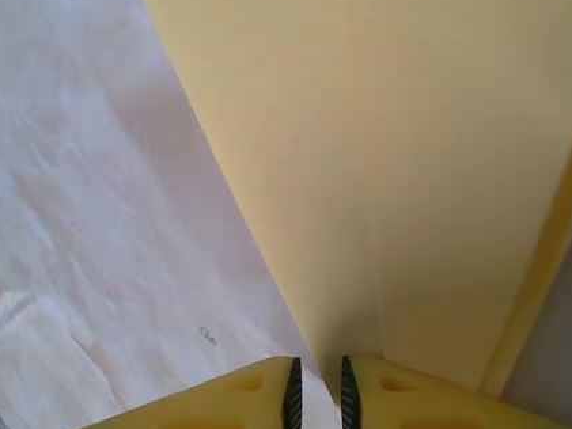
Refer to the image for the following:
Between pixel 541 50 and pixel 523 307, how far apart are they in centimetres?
3.4

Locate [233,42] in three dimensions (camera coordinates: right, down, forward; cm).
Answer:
(-0.9, -2.9, 8.9)

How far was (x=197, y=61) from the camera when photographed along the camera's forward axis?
9.6 centimetres

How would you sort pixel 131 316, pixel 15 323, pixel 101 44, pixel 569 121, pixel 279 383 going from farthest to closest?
pixel 15 323 → pixel 131 316 → pixel 101 44 → pixel 279 383 → pixel 569 121

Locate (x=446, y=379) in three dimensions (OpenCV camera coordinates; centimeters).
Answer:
(2.4, 2.5, 8.0)

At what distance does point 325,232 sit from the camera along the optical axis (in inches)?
3.50

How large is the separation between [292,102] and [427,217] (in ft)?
0.09

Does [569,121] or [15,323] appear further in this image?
[15,323]

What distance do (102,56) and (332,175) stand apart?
0.201 feet

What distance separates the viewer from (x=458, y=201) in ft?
0.24

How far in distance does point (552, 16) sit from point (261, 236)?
6.0 centimetres

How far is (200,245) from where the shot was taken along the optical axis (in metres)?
0.11

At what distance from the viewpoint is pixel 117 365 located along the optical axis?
0.492 ft

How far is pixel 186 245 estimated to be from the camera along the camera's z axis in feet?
0.38

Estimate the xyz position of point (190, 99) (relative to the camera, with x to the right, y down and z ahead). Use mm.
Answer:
(-18, -22, 100)

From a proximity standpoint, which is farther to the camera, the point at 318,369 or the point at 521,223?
the point at 318,369

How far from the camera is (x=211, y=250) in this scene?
0.360 feet

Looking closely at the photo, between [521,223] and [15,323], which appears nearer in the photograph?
[521,223]

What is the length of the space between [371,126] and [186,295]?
0.205ft

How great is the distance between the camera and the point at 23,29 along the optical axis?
0.429 ft

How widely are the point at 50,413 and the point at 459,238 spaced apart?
0.553 feet

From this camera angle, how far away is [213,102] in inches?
3.80

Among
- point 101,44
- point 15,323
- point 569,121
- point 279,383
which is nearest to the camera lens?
point 569,121
